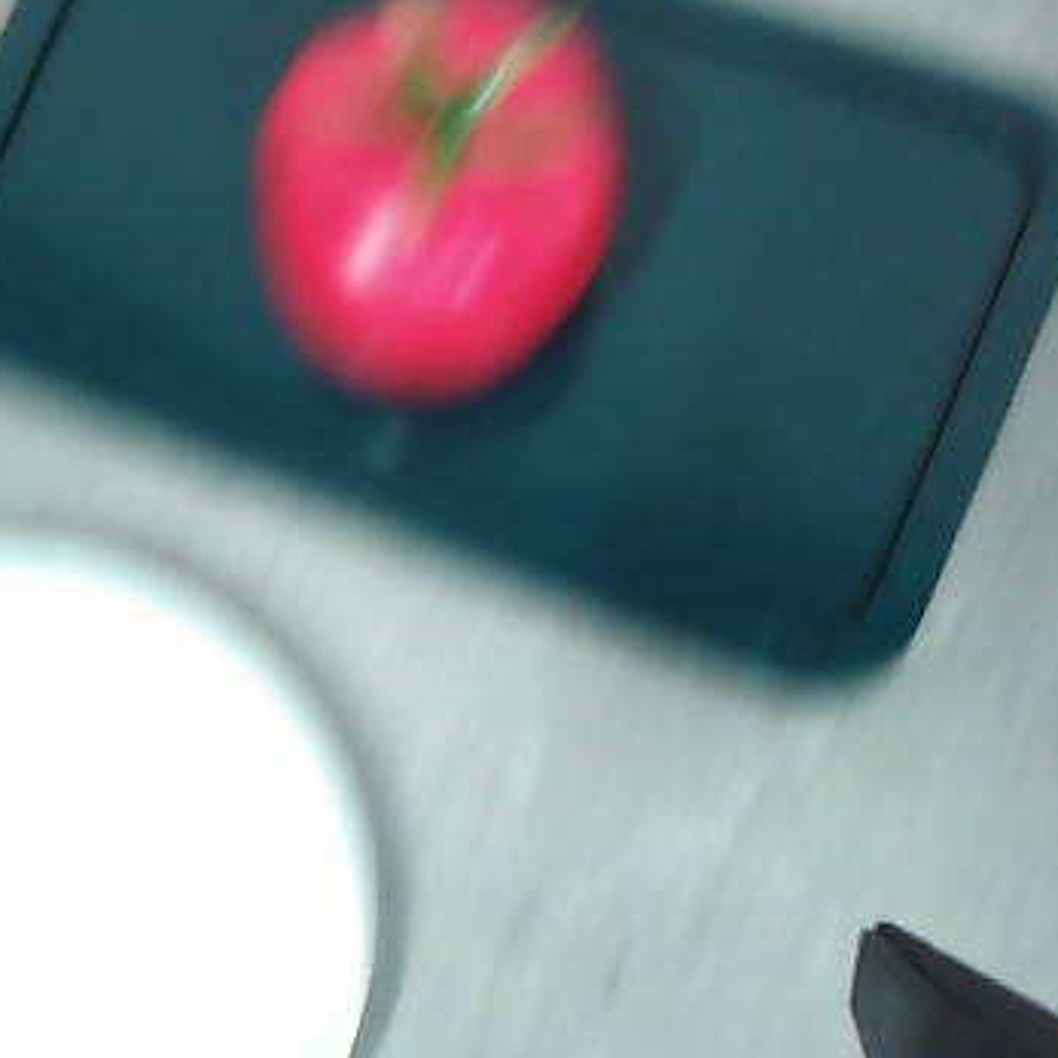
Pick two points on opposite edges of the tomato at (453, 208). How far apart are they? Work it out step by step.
Physical size ≈ 8.1 cm
Edge pixels: (350, 16), (532, 355)
Size in the image = √((532 − 350)² + (355 − 16)²) = 385 px
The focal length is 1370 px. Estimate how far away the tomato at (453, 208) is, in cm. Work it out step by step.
Distance = focal length × physical size ÷ size in the image = 1370 × 8.1 ÷ 385 = 28.8 cm
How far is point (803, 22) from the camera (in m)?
0.341
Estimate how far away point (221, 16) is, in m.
0.358
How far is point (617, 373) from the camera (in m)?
0.337
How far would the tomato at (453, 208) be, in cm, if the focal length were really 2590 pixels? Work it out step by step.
Distance = focal length × physical size ÷ size in the image = 2590 × 8.1 ÷ 385 = 54.5 cm
